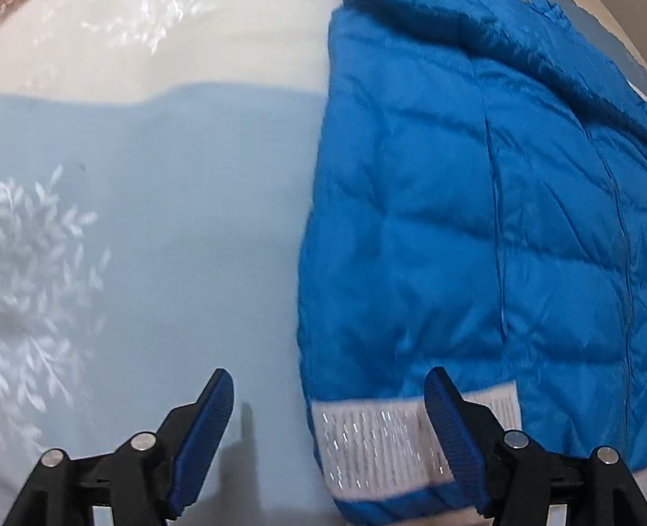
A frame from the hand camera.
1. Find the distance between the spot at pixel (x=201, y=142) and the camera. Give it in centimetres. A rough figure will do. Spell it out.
Seventeen centimetres
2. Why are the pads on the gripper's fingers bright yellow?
The pads on the gripper's fingers aren't yellow; they are dark blue.
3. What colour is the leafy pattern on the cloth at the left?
White
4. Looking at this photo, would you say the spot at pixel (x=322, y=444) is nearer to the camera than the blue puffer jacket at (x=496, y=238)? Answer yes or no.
Yes
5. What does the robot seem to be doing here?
It seems to be handling or folding a quilted garment laid out on a patterned cloth.
